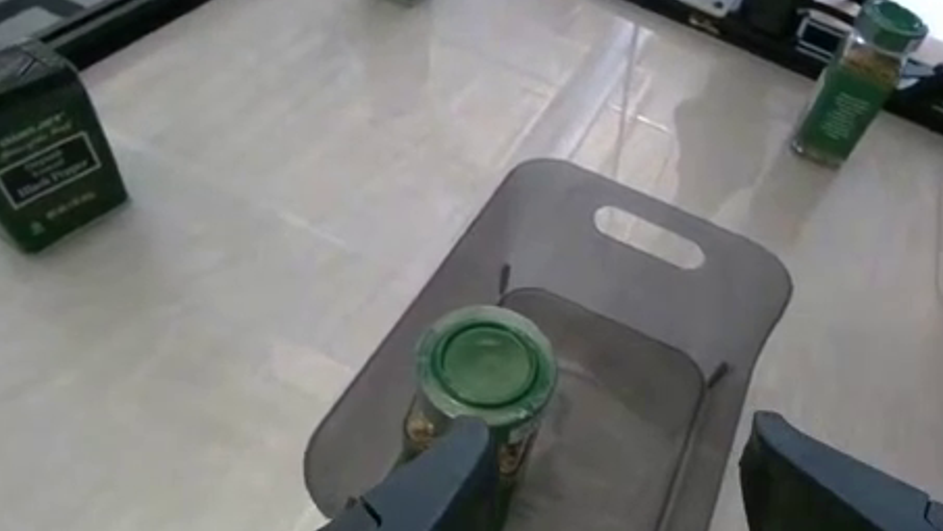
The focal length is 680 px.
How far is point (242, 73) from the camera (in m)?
0.439
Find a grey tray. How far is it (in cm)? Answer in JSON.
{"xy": [658, 327], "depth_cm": 36.4}
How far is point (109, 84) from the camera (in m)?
0.409
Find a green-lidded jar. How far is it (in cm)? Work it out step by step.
Pixel: (862, 76)
Edges: (827, 65), (885, 101)
Size in the image = sqrt((885 - 827)**2 + (101 - 65)**2) = 68 px
Real size ~ 4.7 cm
Distance from the camera = focal length * real size / size in the image = 680 * 4.7 / 68 = 47.0 cm
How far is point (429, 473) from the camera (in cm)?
8.2
